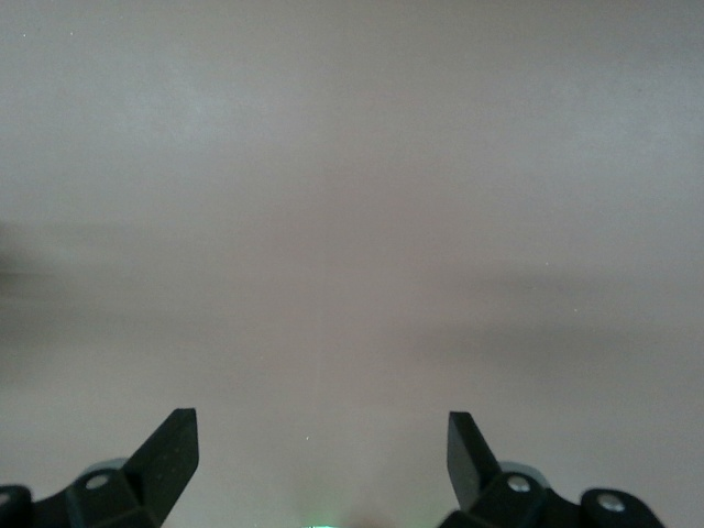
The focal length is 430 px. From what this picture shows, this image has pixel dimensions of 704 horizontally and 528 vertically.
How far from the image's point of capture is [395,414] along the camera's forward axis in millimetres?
628

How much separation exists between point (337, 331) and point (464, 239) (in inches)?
8.55

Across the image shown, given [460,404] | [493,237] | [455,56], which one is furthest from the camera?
[460,404]

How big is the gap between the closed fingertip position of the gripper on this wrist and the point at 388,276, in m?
0.426

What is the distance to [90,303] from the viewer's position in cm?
60.2

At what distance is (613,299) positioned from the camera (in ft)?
1.912

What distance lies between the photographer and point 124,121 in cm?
54.8

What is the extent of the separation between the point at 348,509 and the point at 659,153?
676 millimetres

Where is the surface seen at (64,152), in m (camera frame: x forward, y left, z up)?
(0.558, 0.385, 0.150)

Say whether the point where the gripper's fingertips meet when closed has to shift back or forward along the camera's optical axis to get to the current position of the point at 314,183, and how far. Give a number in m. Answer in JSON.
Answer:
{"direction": "forward", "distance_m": 0.395}

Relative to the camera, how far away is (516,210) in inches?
22.07

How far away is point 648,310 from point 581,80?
1.063ft

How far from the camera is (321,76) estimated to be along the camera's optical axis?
53.1 centimetres

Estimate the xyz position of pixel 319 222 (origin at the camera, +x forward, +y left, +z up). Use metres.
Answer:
(0.570, 0.047, 0.057)

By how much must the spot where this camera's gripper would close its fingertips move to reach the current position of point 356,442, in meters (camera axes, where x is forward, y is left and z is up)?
(0.477, -0.014, -0.207)

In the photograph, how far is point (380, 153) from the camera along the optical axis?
54.9 cm

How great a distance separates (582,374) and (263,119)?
565 millimetres

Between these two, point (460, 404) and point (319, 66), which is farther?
point (460, 404)

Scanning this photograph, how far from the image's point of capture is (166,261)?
58.6 cm

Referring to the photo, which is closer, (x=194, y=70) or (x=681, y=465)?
(x=194, y=70)

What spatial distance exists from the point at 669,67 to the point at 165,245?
68.5cm

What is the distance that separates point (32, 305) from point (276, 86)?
0.466 m

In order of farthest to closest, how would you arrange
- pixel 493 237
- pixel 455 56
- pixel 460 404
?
pixel 460 404
pixel 493 237
pixel 455 56

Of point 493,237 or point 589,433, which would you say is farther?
point 589,433

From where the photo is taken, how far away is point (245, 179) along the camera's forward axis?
1.838 ft

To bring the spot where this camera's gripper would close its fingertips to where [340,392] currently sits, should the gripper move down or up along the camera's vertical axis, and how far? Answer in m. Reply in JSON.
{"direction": "down", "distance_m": 0.125}

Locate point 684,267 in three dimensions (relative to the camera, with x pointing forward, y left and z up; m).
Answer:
(0.571, -0.447, -0.003)
